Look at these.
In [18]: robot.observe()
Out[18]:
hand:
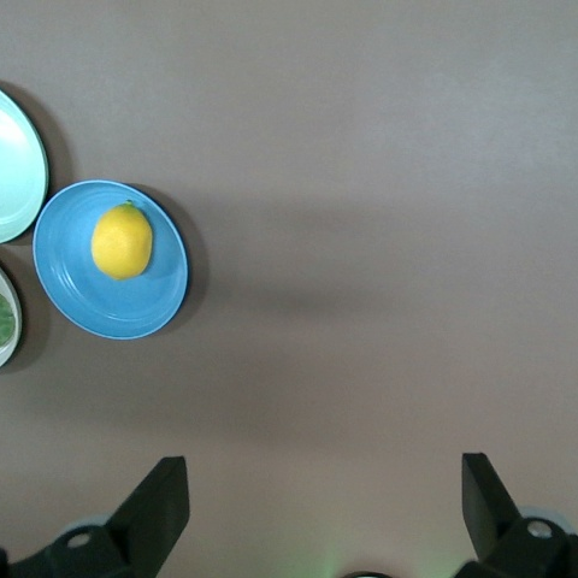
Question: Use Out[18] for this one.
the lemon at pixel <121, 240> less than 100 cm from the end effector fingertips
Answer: Yes.

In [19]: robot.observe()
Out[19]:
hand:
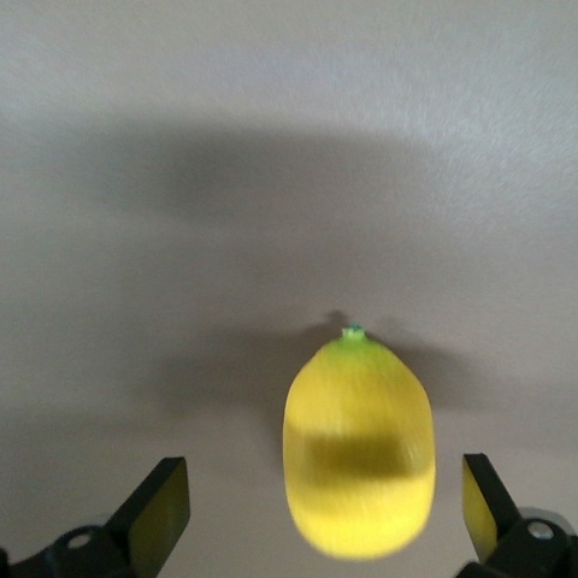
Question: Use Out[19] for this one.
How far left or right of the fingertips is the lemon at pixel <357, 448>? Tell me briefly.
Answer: Something like 1.1 cm right.

